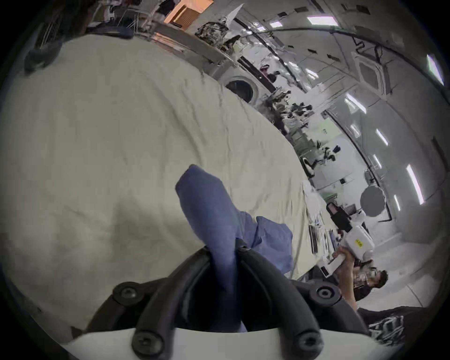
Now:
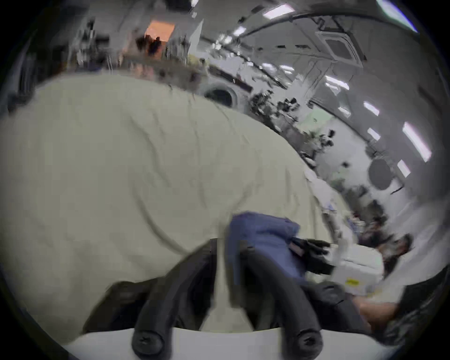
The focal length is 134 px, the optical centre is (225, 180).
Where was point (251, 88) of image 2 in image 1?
[273, 88]
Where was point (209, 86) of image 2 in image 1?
[234, 77]
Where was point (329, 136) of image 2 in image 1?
[334, 150]
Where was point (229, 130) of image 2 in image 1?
[251, 135]
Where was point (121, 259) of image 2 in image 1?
[178, 247]
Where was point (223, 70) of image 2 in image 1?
[251, 63]
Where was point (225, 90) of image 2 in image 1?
[249, 84]
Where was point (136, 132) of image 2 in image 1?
[180, 130]
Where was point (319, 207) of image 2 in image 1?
[308, 219]
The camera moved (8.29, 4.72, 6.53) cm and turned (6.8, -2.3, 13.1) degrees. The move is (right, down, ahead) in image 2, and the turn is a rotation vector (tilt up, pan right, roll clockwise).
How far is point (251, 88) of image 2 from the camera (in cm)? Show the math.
Match in image 1: (273, 88)
Lens distortion: too large to triangulate
Depth by eye ≈ 130.7 cm
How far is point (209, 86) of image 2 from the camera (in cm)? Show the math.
Match in image 1: (234, 77)
Lens distortion: too large to triangulate
Depth by eye ≈ 121.1 cm
